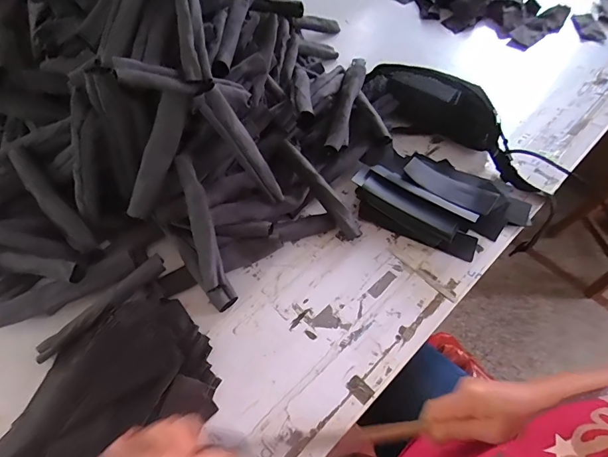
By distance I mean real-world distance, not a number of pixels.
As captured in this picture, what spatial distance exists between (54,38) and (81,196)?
0.238 meters

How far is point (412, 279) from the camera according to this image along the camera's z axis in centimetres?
58.4

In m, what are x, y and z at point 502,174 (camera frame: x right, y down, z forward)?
(0.351, -0.095, 0.691)

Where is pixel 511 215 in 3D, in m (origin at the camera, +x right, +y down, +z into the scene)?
(0.342, -0.021, 0.646)

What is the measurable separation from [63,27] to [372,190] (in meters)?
0.511

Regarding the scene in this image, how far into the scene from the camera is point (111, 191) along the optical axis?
578 millimetres

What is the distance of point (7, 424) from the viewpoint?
1.519 feet

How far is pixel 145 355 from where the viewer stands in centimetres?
47.4

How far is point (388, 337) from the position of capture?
1.762 ft

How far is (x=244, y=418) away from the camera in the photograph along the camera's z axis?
1.547ft

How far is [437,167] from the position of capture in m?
0.683

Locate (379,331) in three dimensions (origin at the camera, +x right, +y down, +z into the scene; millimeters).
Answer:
(104, 141, 541)

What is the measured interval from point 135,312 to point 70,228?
0.544 ft

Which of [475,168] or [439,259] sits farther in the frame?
[475,168]

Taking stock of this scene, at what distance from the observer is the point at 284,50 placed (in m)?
0.725

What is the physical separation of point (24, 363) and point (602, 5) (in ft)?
4.784

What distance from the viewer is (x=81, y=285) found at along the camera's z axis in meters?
0.531

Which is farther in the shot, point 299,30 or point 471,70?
point 471,70

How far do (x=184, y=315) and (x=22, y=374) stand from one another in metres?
0.208

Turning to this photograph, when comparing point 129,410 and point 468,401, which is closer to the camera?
point 468,401

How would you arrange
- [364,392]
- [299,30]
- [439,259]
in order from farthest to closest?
1. [299,30]
2. [439,259]
3. [364,392]

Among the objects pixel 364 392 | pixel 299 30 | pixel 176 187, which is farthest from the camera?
pixel 299 30

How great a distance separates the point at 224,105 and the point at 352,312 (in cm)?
32.9
